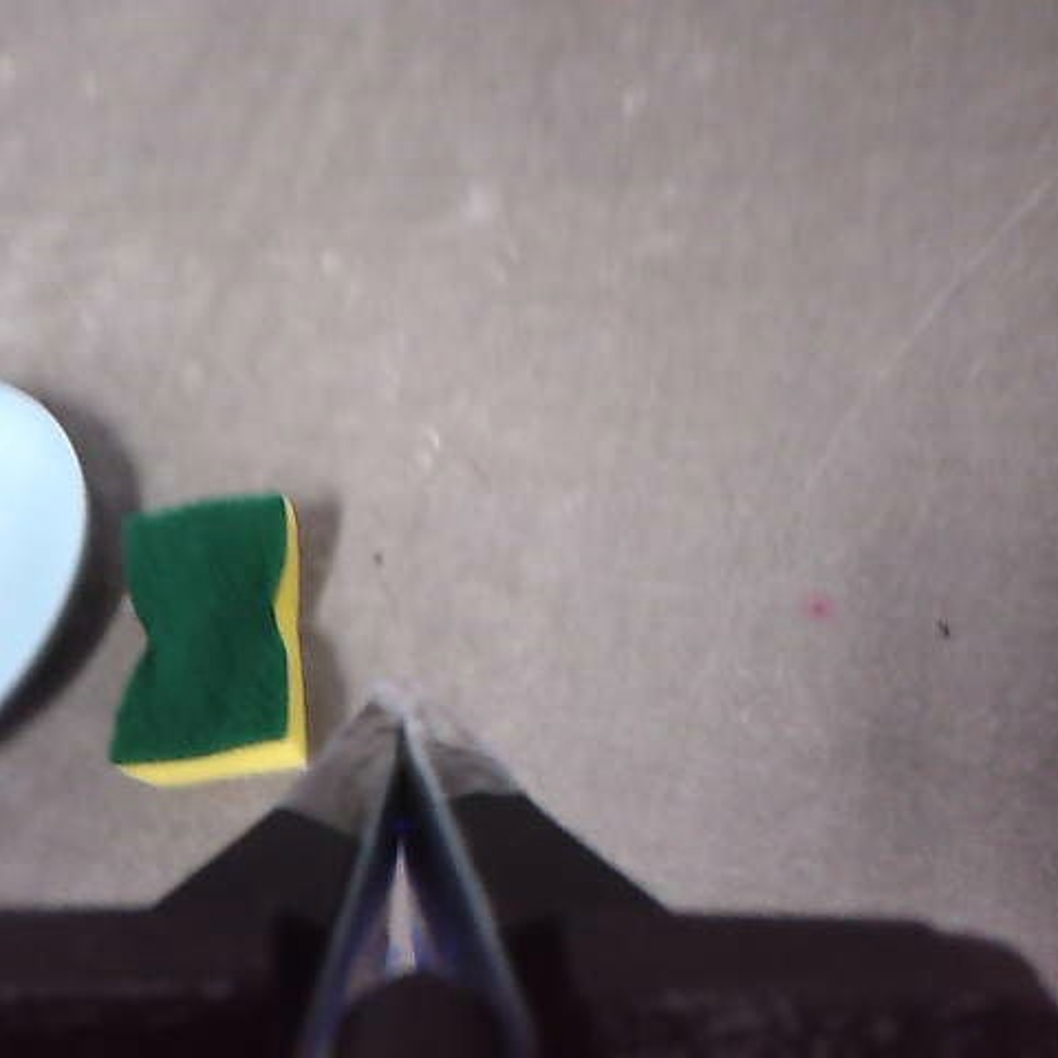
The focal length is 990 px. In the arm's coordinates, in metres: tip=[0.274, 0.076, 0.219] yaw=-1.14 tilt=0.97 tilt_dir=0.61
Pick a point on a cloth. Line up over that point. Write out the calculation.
Cloth: at (206, 640)
Where the gripper would land: (563, 972)
Gap right in the image ≈ -0.115 m
Gap up in the image ≈ 0.107 m
Image right, in the arm's axes = (cos(yaw), sin(yaw)) = (cos(-1.14), sin(-1.14)) = (0.418, -0.909)
Image up, in the arm's axes = (-sin(yaw), cos(yaw)) = (0.909, 0.418)
Move = gap right × image right + gap up × image up = -0.115 × (0.418, -0.909) + 0.107 × (0.909, 0.418) = (0.049, 0.149) m
Goal = tip + move = (0.274, 0.076) + (0.049, 0.149) = (0.323, 0.225) m
Length of the move = √(0.049² + 0.149²) = 0.157 m
Lined up to begin with (within 0.02 m)? 0.157 ≥ 0.02, so no
